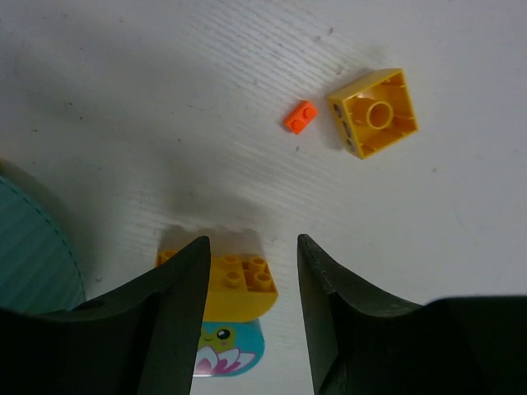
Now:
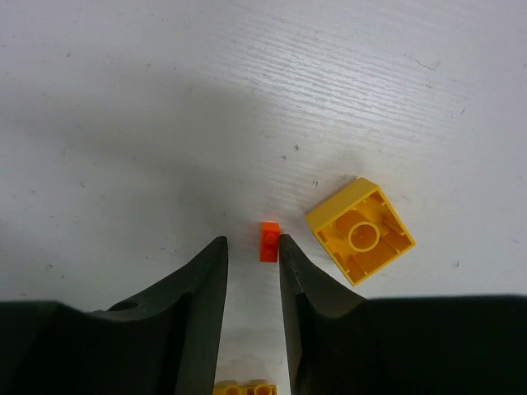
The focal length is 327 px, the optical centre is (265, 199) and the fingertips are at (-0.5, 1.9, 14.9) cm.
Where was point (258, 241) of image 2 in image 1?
[288, 114]
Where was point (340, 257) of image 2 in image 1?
[356, 131]
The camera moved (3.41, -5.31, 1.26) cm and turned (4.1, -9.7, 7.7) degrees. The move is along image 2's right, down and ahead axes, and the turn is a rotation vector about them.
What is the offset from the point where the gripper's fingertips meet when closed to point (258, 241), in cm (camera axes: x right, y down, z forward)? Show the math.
Match in image 1: (288, 114)
Lens distortion: small
With the camera's turn undone = (288, 114) rotated by (-4.1, 9.7, -7.7) degrees = (334, 131)
Disparity in y = 131 - 241 = -110 px
Pixels from centre = 131 - 199 = -68 px
Depth = (focal length * move down - pixels from centre * move ahead) / disparity = (327 * (-5.31) - (-68) * 1.26) / (-110) = (-1736.37 - (-85.68)) / (-110) = -1650.69 / (-110) = 15.0 cm
Right of the camera = (x - centre x) * depth / focal length = (258 - 265) * 15.0 / 327 = -0.3 cm
Down from the camera = (y - centre y) * depth / focal length = (241 - 199) * 15.0 / 327 = 1.9 cm
Offset = (right, down, depth) - fingertips = (-0.3, 1.9, 15.0) - (-0.5, 1.9, 14.9) = (0.2, 0.0, 0.1) cm
Would the fingertips close on that exact spot? yes
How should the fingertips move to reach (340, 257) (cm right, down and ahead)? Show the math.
Match in image 1: (356, 131)
Lens distortion: small
With the camera's turn undone = (356, 131) rotated by (-4.1, 9.7, -7.7) degrees = (408, 136)
Disparity in y = 136 - 257 = -121 px
Pixels from centre = 136 - 199 = -63 px
Depth = (focal length * move down - pixels from centre * move ahead) / disparity = (327 * (-5.31) - (-63) * 1.26) / (-121) = (-1736.37 - (-79.38)) / (-121) = -1656.99 / (-121) = 13.7 cm
Right of the camera = (x - centre x) * depth / focal length = (340 - 265) * 13.7 / 327 = 3.1 cm
Down from the camera = (y - centre y) * depth / focal length = (257 - 199) * 13.7 / 327 = 2.4 cm
Offset = (right, down, depth) - fingertips = (3.1, 2.4, 13.7) - (-0.5, 1.9, 14.9) = (3.6, 0.5, -1.2) cm
Would the fingertips close on that exact spot? maybe
